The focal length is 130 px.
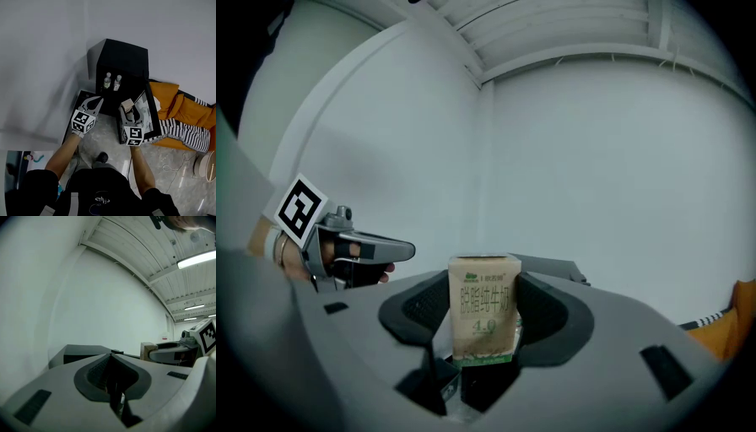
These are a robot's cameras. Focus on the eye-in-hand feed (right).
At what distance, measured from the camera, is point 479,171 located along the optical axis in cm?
88.4

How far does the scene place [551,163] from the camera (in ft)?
2.211

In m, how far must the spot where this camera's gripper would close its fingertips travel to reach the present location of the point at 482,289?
0.024

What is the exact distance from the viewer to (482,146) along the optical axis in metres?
0.917

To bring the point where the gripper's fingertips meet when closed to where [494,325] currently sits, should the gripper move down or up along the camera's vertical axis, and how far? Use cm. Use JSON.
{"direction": "down", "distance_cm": 3.3}

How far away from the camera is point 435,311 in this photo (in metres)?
0.067

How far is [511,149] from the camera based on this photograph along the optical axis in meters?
0.827

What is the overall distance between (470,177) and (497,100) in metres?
0.828

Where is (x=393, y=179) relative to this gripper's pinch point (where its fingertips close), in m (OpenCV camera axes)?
(-0.433, -0.209, 0.412)

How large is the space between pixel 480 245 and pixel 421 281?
0.764 m

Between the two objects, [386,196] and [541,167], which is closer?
[386,196]

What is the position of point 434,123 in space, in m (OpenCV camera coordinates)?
(-0.328, -0.568, 0.690)

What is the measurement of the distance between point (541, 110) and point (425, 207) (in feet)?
3.393

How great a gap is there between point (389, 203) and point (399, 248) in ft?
1.627

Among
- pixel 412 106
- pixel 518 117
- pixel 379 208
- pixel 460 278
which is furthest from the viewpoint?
pixel 518 117

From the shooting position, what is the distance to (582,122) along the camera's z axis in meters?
0.586

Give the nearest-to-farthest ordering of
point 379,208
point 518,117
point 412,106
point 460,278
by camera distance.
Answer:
point 460,278 → point 379,208 → point 412,106 → point 518,117

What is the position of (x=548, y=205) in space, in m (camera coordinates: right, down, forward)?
(0.339, -0.036, 0.657)

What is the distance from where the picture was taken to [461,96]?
867 mm

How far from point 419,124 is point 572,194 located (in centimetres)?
94.1

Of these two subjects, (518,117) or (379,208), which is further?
(518,117)

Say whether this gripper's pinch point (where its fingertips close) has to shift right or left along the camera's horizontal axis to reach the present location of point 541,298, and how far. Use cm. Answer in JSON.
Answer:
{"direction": "right", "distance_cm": 3.7}

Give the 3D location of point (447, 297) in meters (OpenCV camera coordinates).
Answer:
(-0.029, 0.063, 0.081)

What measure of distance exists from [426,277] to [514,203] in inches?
28.39

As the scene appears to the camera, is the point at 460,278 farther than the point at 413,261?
No

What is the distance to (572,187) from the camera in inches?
23.62

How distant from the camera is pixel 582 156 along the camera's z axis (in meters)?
0.582
